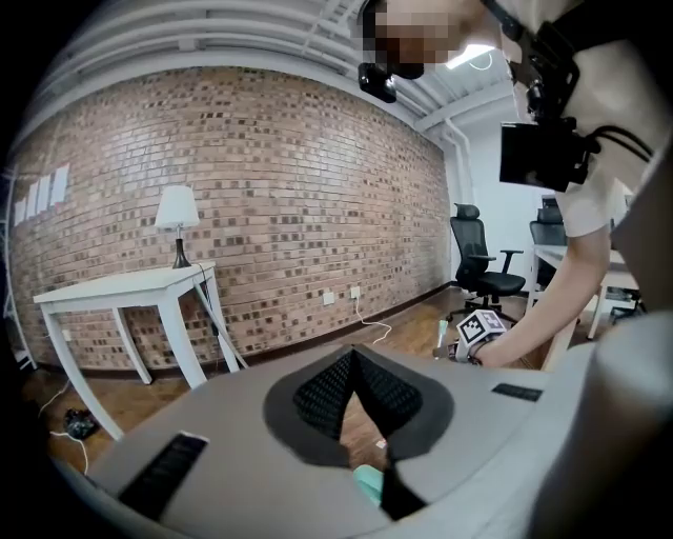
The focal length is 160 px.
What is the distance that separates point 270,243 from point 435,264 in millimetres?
2034

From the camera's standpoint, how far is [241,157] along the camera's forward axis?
0.79m

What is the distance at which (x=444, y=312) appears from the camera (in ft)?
5.00

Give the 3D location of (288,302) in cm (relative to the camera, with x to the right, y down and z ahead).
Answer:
(-38.6, 25.9, 104.7)

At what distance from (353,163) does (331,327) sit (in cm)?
138.8

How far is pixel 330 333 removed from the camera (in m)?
1.23

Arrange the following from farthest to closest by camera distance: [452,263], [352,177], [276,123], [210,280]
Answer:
[452,263], [352,177], [276,123], [210,280]

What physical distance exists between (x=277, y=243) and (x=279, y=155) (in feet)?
2.01

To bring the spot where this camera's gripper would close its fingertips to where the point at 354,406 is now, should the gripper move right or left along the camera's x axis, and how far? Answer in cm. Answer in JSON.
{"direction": "right", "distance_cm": 4.4}

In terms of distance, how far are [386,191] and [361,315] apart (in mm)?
1198

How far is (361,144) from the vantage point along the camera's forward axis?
1.23 m

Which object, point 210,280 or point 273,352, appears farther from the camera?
point 273,352

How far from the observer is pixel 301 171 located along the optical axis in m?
1.00

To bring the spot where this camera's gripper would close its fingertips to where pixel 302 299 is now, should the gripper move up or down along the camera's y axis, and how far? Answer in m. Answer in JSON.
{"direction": "down", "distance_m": 0.191}

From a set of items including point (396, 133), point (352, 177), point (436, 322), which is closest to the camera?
point (352, 177)

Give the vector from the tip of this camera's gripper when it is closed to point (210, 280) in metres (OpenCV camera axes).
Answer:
(-0.740, 0.030, 0.606)

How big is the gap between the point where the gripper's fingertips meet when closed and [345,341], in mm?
1240

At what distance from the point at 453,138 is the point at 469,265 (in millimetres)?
1861

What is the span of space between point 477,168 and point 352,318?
254.6 centimetres

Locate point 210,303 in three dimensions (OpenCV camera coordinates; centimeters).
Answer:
(-73.8, 21.3, 71.2)

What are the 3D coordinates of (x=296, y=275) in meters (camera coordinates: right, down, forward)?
(-0.333, 0.069, 1.062)

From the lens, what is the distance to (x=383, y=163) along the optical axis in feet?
4.53

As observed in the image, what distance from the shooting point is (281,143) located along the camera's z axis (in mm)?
899

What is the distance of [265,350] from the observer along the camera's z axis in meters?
0.97

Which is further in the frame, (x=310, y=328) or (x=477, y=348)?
(x=310, y=328)

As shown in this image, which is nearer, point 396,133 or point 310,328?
point 310,328

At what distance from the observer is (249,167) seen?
82.4 cm
